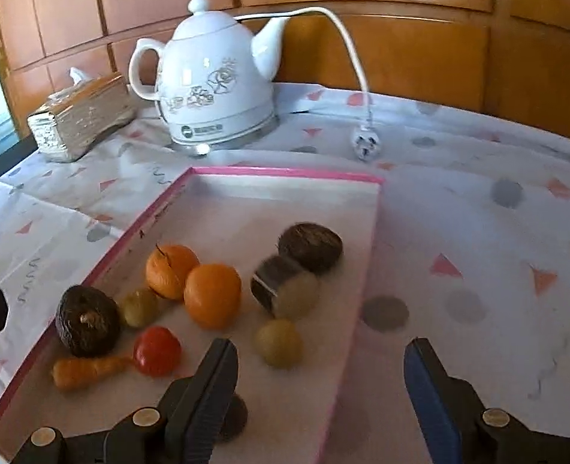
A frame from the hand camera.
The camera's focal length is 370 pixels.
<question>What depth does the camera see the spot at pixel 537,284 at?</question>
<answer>0.224 metres</answer>
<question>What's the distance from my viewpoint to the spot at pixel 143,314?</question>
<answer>0.224 metres</answer>
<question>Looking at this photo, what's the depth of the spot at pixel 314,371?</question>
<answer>0.193 metres</answer>
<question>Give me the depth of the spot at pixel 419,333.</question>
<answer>0.208 metres</answer>
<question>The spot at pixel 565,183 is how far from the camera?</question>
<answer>0.313 metres</answer>
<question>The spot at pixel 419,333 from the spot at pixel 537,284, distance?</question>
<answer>0.108 metres</answer>
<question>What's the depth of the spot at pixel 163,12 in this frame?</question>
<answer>0.571 metres</answer>
